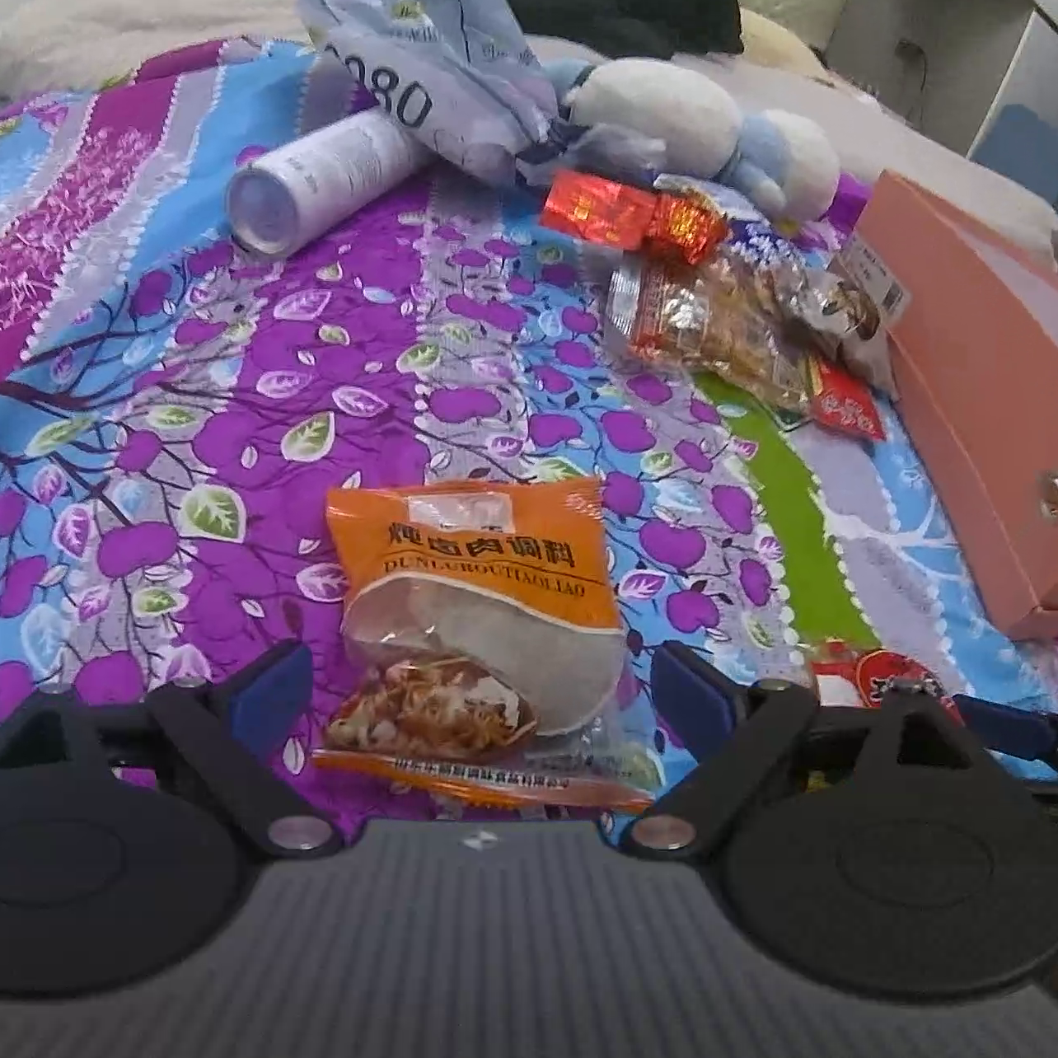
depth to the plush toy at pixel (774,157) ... 15 inches.
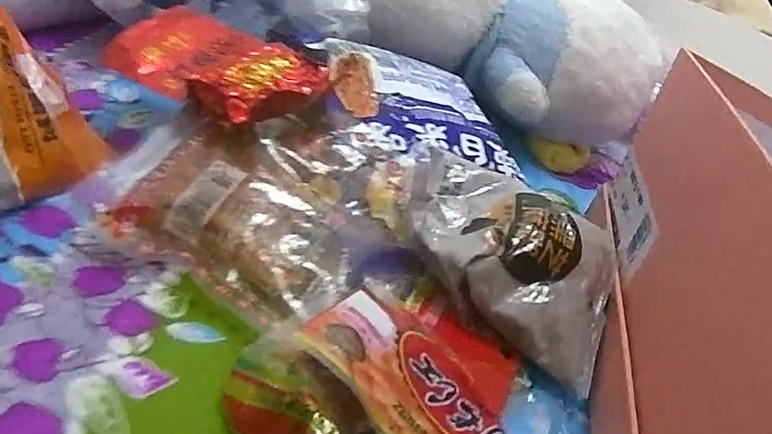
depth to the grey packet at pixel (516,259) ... 9 inches.
